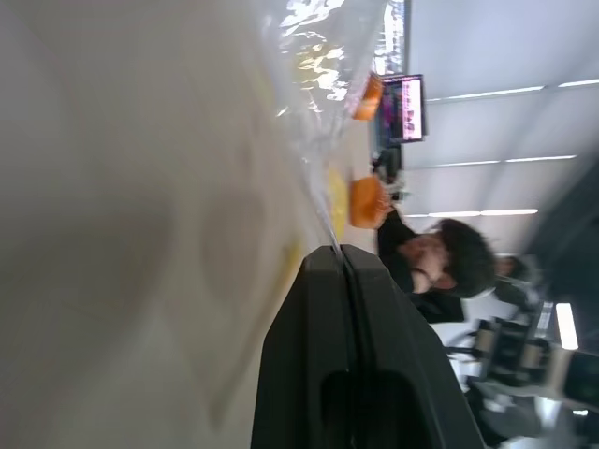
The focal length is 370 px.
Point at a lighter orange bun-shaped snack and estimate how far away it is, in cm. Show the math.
Position in the image: (369, 201)
Endpoints: (350, 202), (388, 202)
Span in the image = 388 - 350 = 38 px
Real span ~ 4.8 cm
Distance = focal length * real span / span in the image = 370 * 4.8 / 38 = 46.7 cm
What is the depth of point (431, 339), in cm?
6.5
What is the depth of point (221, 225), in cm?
13.1
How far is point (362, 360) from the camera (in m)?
0.061
